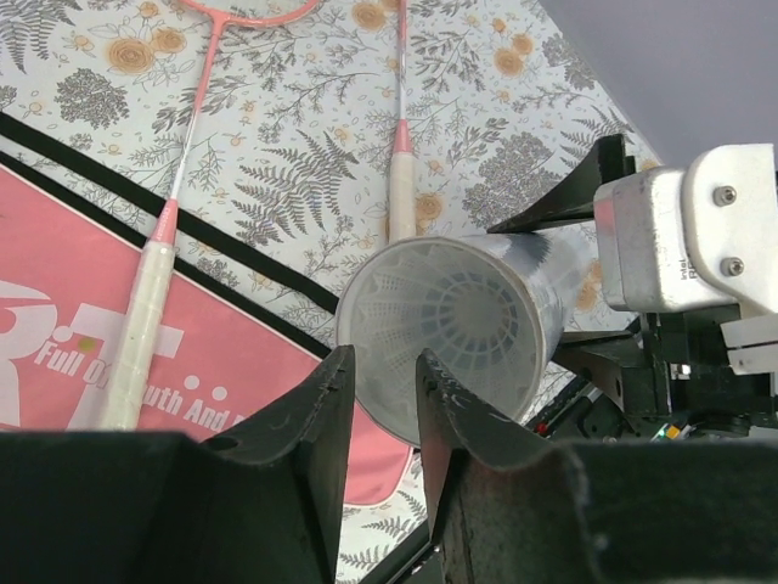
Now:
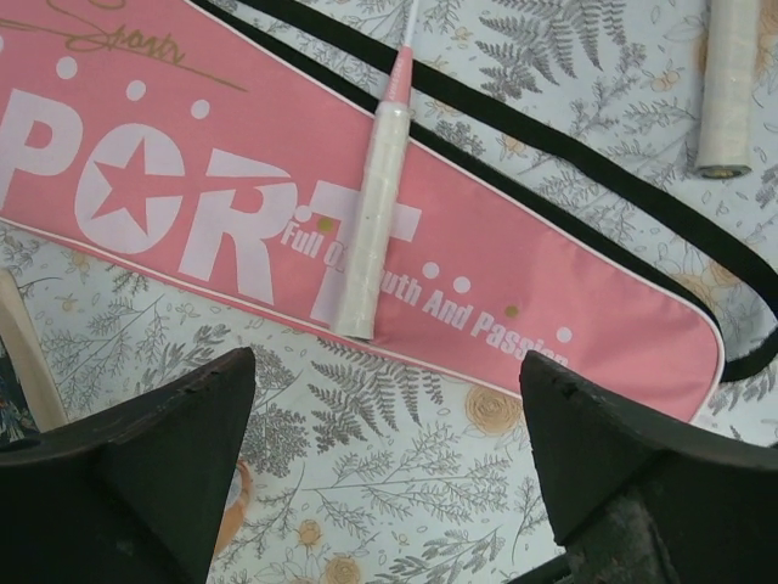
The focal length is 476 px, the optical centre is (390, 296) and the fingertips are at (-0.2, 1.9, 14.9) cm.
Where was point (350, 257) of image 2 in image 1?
[113, 373]
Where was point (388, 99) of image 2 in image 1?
[155, 239]
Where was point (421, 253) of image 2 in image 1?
[183, 368]
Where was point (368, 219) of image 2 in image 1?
[133, 339]
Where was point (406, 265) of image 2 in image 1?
[169, 379]
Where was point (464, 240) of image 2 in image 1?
[222, 355]
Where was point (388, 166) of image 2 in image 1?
[153, 294]
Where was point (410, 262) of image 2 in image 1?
[172, 376]
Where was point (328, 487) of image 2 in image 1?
out of view
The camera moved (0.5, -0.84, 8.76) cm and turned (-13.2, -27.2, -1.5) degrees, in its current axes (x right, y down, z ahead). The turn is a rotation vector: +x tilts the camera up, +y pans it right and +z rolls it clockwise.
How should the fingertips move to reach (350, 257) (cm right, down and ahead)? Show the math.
In image 1: (113, 373)
Lens distortion: small, but the parallax is too slight for a reliable depth
Depth by eye ≈ 32.7 cm
Right of the camera = (x - centre x) × depth / focal length = (350 - 390) × 32.7 / 476 = -2.7 cm
Down from the camera = (y - centre y) × depth / focal length = (257 - 296) × 32.7 / 476 = -2.7 cm
Offset = (right, down, depth) - fingertips = (-2.7, -2.7, 32.7) - (-0.2, 1.9, 14.9) = (-2.5, -4.6, 17.8) cm
If I closed now, would that point be between the fingertips? no
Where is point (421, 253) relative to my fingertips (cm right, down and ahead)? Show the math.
In image 1: (183, 368)
Lens distortion: small
Corrected for the turn = (183, 368) rotated by (13.2, 27.2, 1.5) degrees = (422, 252)
Shift in x = 422 - 421 = 1 px, too small to triangulate
Depth by eye ≈ 34.1 cm
Right of the camera = (x - centre x) × depth / focal length = (421 - 390) × 34.1 / 476 = 2.2 cm
Down from the camera = (y - centre y) × depth / focal length = (253 - 296) × 34.1 / 476 = -3.1 cm
Offset = (right, down, depth) - fingertips = (2.2, -3.1, 34.1) - (-0.2, 1.9, 14.9) = (2.4, -5.0, 19.2) cm
If I closed now, would that point be between the fingertips? no
